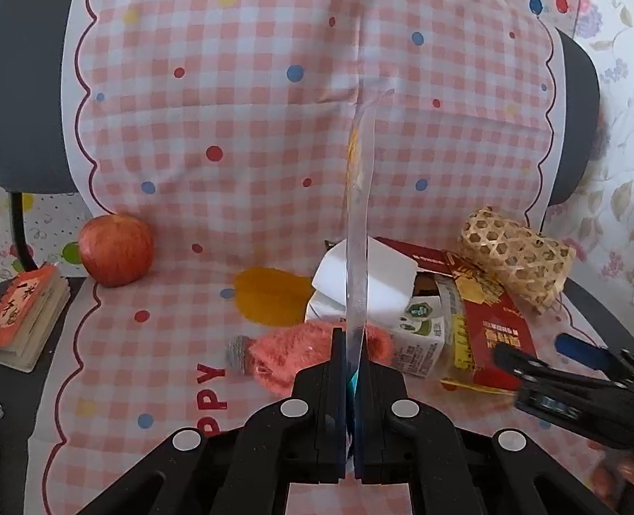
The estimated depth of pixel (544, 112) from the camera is 34.1 cm.
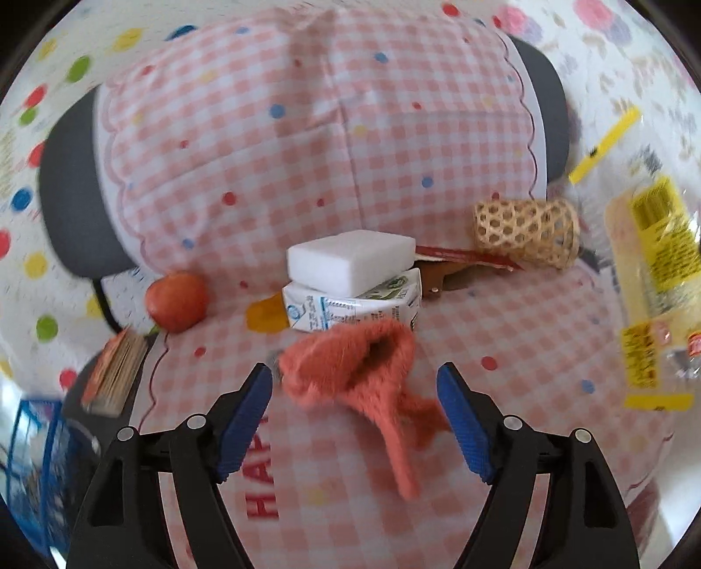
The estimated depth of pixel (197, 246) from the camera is 26.6 cm.
